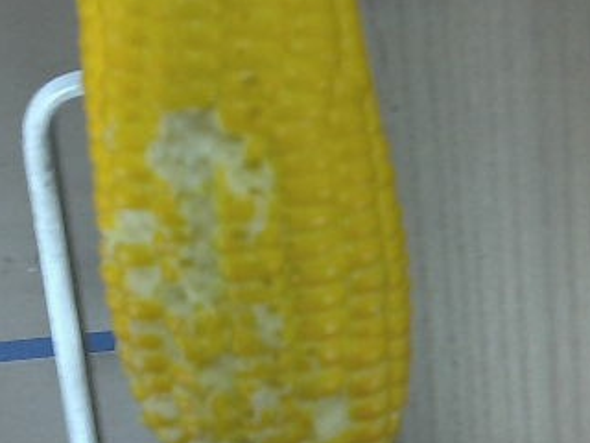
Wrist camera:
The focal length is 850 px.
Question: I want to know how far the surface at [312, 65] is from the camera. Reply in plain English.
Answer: In this image, the depth of the surface at [312, 65] is roughly 11.6 cm.

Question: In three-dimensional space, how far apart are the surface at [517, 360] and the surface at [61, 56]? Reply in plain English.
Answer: The vector from the surface at [517, 360] to the surface at [61, 56] has a length of 22.9 cm.

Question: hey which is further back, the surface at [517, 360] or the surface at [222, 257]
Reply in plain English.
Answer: Given the surface at [517, 360] and the surface at [222, 257], the farther one from the lens is the surface at [517, 360].

